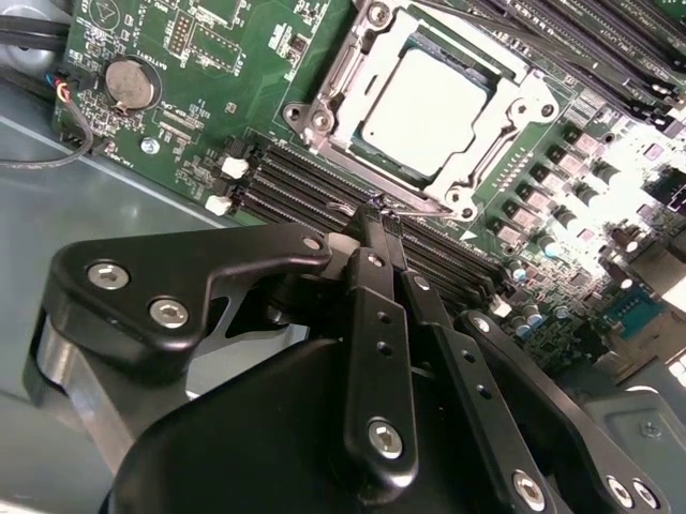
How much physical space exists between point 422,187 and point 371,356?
13.3 centimetres

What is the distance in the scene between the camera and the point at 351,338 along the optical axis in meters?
0.083

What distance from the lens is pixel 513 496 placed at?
6.2cm

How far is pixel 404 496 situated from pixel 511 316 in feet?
0.636

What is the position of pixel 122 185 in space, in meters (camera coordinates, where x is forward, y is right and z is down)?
(0.200, -0.104, -0.033)

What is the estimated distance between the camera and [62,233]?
0.725ft

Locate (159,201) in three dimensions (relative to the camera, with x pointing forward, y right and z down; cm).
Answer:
(20.2, -8.7, -2.5)

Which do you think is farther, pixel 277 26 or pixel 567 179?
pixel 567 179

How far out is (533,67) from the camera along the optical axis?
0.564ft

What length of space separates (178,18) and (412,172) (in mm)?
117

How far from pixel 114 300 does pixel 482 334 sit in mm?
87

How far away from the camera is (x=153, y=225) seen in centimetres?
21.6

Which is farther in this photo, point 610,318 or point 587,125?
point 610,318

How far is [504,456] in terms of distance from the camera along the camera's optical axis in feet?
0.226

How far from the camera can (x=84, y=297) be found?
6.7 centimetres

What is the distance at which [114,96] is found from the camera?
18.1cm

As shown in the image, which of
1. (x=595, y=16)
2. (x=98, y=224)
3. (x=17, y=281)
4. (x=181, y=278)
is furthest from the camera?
(x=17, y=281)
